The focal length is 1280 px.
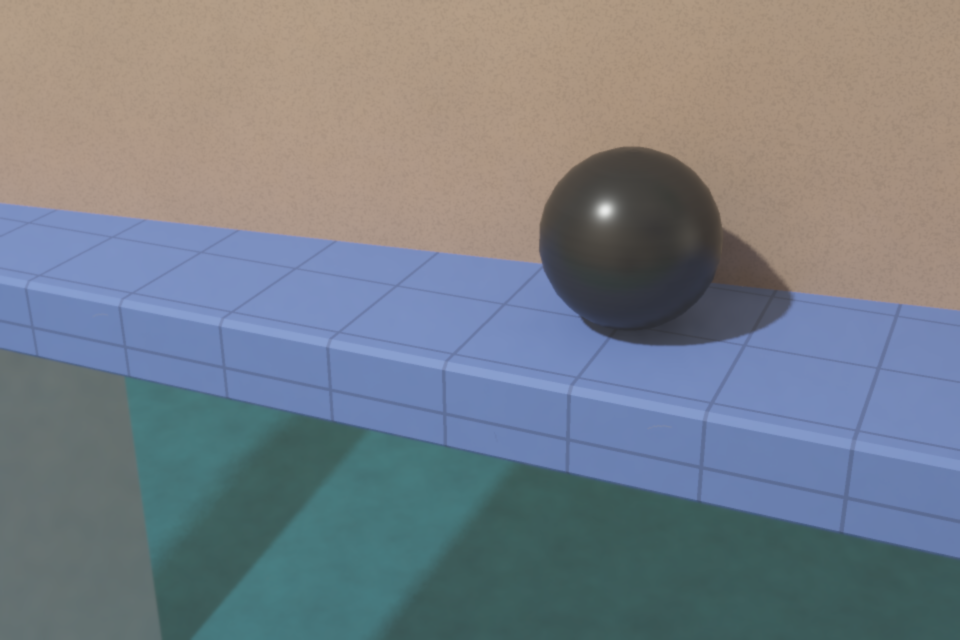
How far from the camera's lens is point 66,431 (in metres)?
1.146

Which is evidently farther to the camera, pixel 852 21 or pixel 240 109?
pixel 240 109

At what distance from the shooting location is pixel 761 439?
34.9 cm

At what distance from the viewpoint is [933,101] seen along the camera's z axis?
391mm

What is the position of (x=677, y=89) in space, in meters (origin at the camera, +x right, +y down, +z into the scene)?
(0.064, -0.075, 0.413)

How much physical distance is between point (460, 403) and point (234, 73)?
0.159 metres

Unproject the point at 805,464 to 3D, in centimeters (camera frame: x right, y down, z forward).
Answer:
(8.8, 3.9, 34.7)

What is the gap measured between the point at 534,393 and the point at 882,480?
0.326 ft

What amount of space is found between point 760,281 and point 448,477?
4.244 ft

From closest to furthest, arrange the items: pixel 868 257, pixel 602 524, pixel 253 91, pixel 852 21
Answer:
pixel 852 21 → pixel 868 257 → pixel 253 91 → pixel 602 524

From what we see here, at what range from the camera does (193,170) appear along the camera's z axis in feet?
1.582

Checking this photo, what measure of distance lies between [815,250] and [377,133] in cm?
15.6

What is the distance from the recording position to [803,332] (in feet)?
1.314

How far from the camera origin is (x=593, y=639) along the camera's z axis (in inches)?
54.92

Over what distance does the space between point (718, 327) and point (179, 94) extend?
215 millimetres

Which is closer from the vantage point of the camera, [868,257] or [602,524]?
[868,257]

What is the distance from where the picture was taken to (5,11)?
0.479 metres

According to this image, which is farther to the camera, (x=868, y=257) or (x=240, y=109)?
(x=240, y=109)

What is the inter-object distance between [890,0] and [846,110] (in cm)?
3.6

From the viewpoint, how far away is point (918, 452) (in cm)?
33.4

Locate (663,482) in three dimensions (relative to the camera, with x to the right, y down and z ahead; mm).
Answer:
(53, 47, 368)

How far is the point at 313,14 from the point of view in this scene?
1.448 ft

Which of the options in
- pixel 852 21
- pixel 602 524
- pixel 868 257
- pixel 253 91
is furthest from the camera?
pixel 602 524
